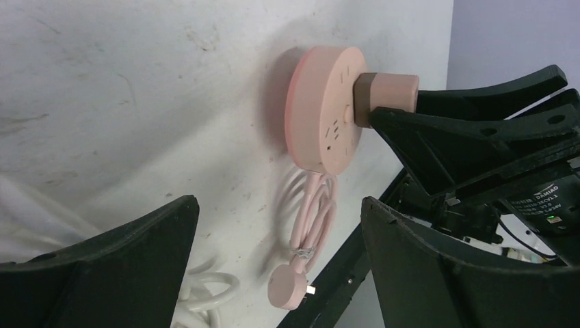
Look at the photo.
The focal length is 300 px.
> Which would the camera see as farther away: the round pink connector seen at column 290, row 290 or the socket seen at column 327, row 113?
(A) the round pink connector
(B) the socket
(A) the round pink connector
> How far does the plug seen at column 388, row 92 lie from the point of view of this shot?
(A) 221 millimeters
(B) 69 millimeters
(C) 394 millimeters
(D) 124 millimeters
(A) 221 millimeters
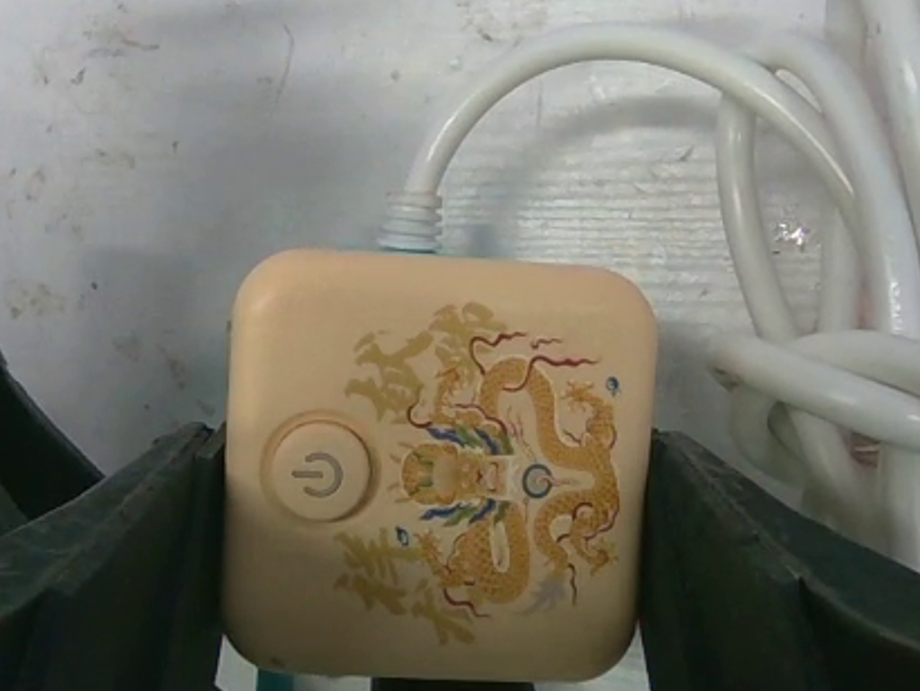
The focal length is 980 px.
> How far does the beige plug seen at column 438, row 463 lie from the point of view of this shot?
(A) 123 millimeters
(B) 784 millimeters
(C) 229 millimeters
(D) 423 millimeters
(A) 123 millimeters
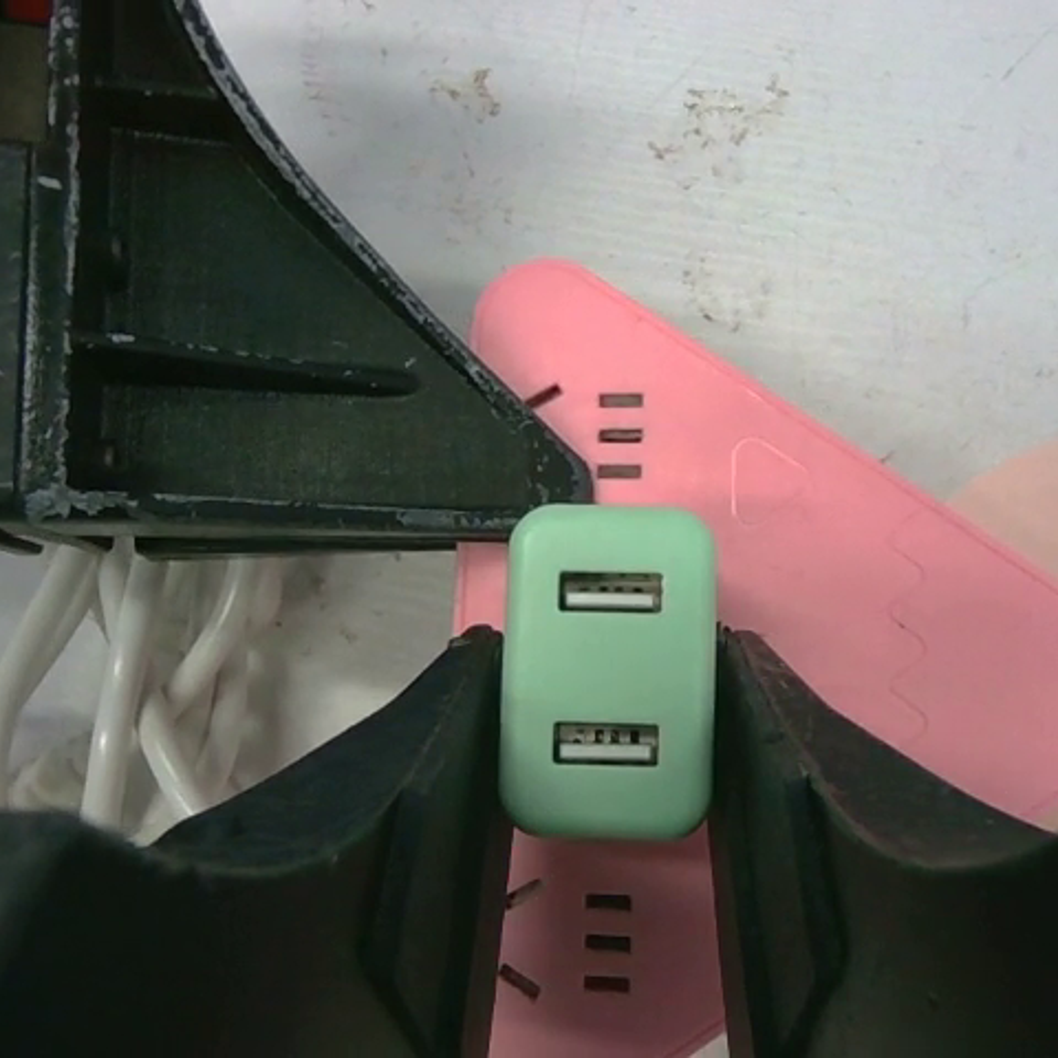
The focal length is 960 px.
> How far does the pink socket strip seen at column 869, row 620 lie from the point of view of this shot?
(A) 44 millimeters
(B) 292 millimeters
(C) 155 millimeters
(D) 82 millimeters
(C) 155 millimeters
